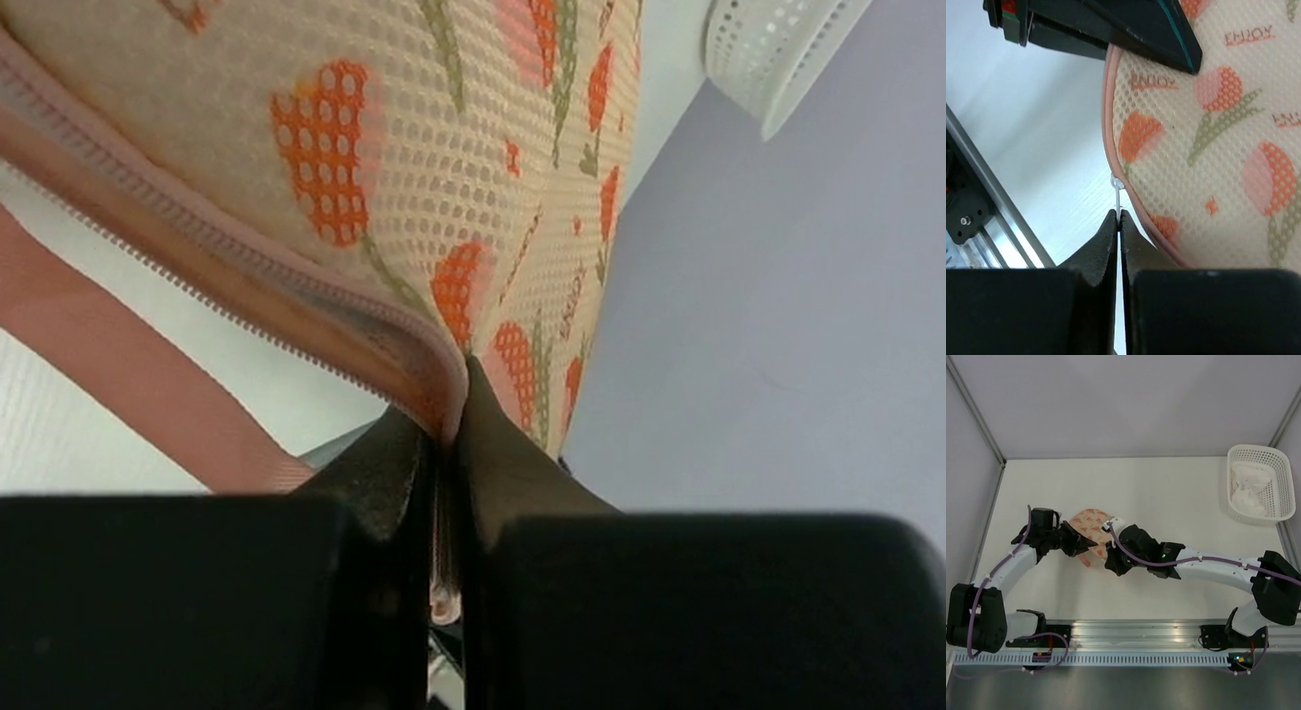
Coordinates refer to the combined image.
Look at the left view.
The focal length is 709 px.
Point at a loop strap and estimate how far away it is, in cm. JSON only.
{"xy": [28, 299], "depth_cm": 18.7}
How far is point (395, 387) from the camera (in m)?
0.106
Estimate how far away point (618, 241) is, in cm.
85.7
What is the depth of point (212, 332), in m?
0.277
